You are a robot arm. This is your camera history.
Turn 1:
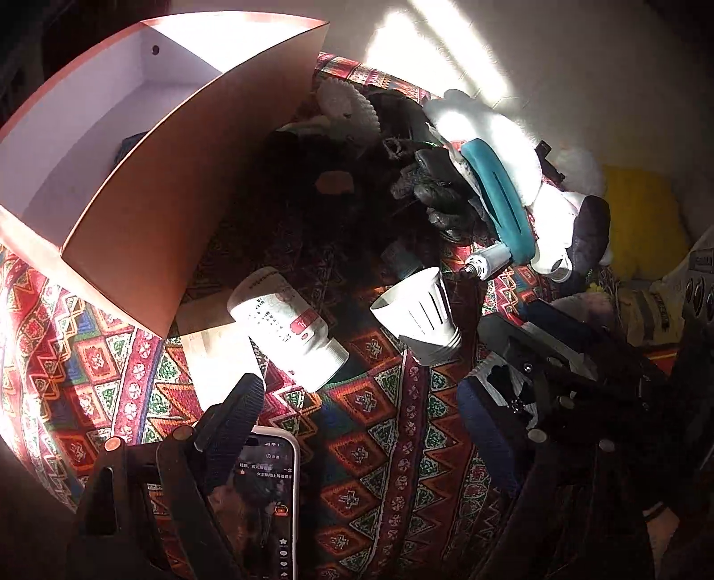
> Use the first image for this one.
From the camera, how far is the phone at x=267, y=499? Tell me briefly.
The camera sees the phone at x=267, y=499 at a depth of 128 mm.
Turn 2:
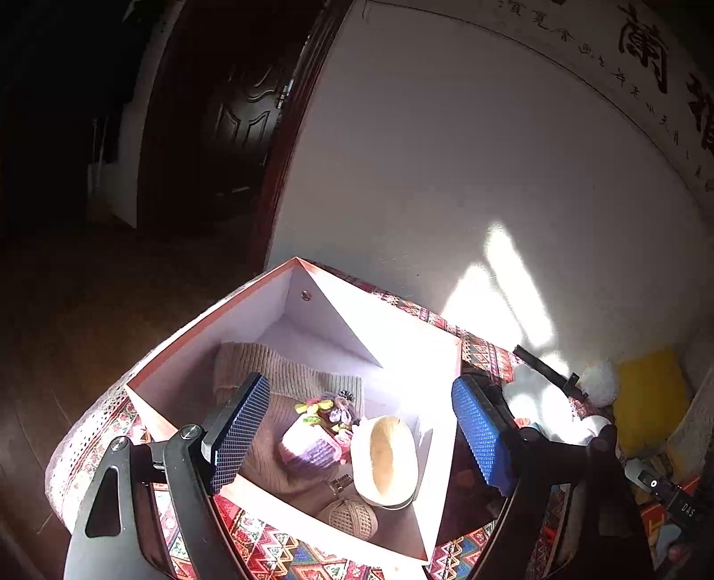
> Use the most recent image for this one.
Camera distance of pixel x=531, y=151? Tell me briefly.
Pixel x=531, y=151 has a depth from the camera of 516 mm.
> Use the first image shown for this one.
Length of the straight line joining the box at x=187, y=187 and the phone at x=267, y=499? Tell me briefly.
The phone at x=267, y=499 lies at a distance from the box at x=187, y=187 of about 189 mm.
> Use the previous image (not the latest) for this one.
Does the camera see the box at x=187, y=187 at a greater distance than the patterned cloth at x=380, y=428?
no
